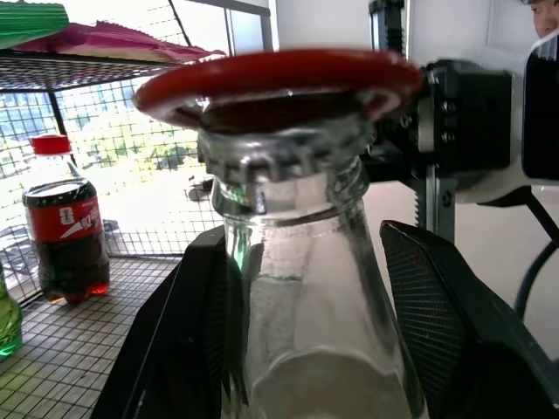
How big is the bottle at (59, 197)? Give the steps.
Physical span: about 15.4 cm
Endpoints: (47, 135), (81, 301)
Span in pixels = sqrt((81 - 47)^2 + (301 - 135)^2) = 169 px
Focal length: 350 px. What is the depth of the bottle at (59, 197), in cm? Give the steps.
Distance = focal length * physical span / span in pixels = 350 * 15.4 / 169 = 31.9 cm
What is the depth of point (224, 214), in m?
0.077
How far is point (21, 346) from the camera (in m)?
0.267
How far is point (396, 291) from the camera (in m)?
0.087
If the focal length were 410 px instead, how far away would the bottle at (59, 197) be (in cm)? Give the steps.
Distance = focal length * physical span / span in pixels = 410 * 15.4 / 169 = 37.4 cm
